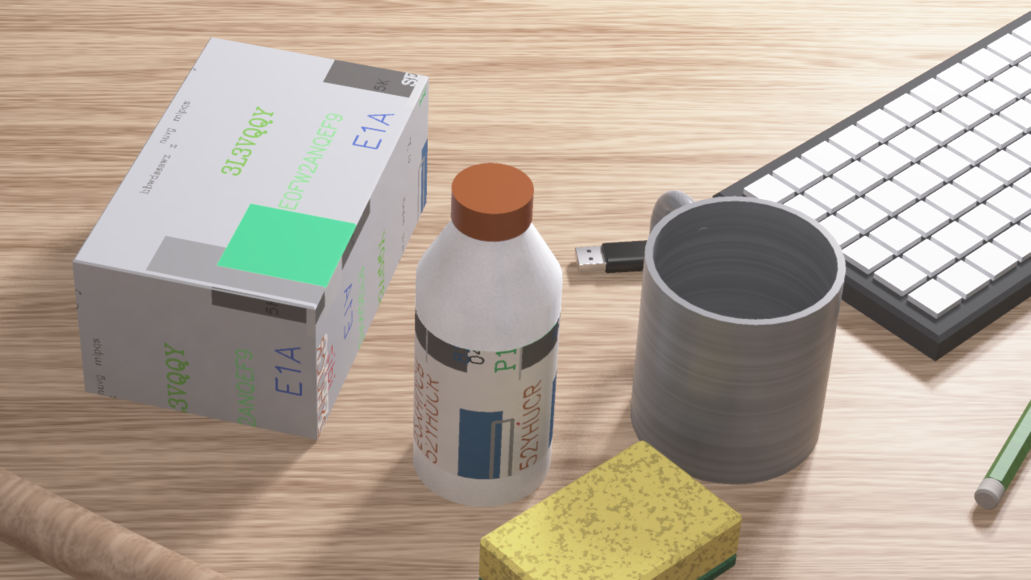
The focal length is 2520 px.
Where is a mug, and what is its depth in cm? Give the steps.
Position in the image: (728, 367)
Endpoints: (710, 481), (755, 198)
Span in pixels = √((755 - 710)² + (481 - 198)²) = 287 px
True span ≈ 11.3 cm
Distance from the camera = focal length × true span / span in pixels = 2520 × 11.3 / 287 = 99.2 cm
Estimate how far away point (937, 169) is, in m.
1.129
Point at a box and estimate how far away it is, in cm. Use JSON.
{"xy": [254, 238], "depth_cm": 99.1}
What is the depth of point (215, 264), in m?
0.977
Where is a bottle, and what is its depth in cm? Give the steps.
Position in the image: (486, 344)
Endpoints: (415, 332), (558, 336)
Span in pixels = √((558 - 415)² + (336 - 332)²) = 143 px
True span ≈ 5.4 cm
Distance from the camera = focal length × true span / span in pixels = 2520 × 5.4 / 143 = 95.2 cm
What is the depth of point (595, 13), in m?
1.244
